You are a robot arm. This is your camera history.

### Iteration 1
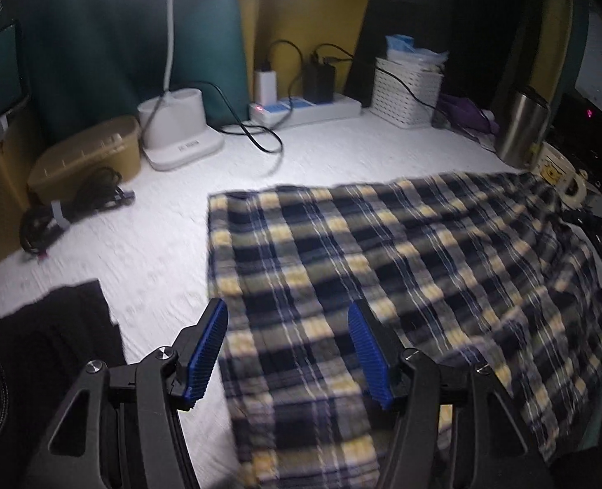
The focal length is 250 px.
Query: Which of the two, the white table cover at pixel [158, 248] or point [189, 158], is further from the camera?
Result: Point [189, 158].
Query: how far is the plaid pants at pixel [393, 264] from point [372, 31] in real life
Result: ~15.9 inches.

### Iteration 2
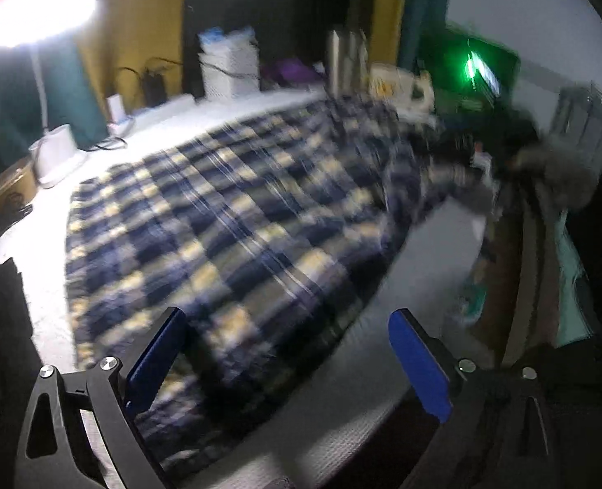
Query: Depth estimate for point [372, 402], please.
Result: ~4.6 inches.
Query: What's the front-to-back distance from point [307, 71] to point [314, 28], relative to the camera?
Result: ~3.3 inches.
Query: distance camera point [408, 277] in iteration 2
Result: ~6.9 inches.
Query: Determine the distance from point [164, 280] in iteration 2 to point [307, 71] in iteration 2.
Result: ~22.1 inches.
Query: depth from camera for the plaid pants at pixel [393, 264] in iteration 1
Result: ~7.5 inches.
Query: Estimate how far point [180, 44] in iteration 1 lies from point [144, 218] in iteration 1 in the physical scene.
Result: ~8.7 inches.
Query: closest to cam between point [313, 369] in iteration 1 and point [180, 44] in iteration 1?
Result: Point [313, 369] in iteration 1.
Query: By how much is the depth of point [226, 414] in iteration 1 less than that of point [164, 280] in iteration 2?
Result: 1.1 inches.
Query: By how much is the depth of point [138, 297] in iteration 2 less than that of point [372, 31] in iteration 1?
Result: 6.8 inches.
